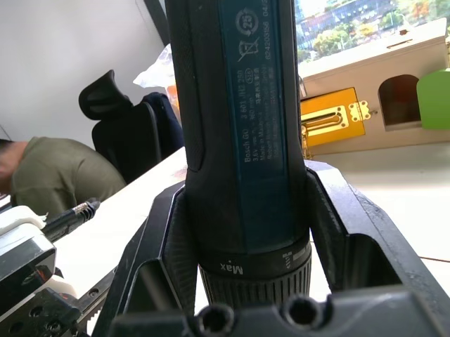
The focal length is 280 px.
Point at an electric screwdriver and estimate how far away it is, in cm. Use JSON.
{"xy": [235, 48], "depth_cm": 6.2}
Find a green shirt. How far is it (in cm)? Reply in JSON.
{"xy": [60, 173], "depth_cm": 81.4}
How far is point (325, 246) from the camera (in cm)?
6.9
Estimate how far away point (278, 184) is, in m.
0.073
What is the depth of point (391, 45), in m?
0.279
